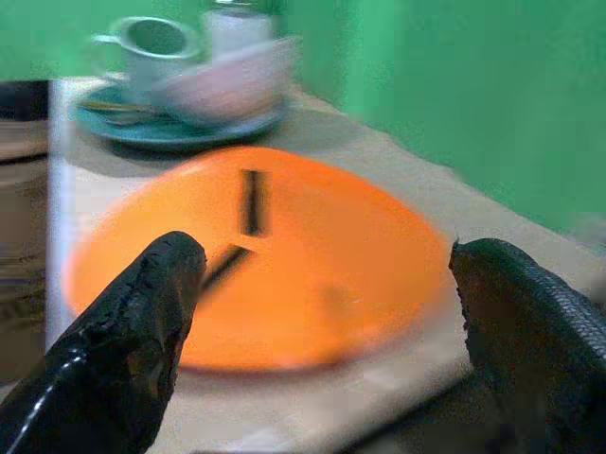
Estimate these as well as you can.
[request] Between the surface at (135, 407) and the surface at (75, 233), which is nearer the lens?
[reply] surface at (135, 407)
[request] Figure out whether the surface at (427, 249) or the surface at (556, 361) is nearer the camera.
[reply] surface at (556, 361)
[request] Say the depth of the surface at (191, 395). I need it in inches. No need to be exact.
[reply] 6
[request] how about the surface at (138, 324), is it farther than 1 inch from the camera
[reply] Yes
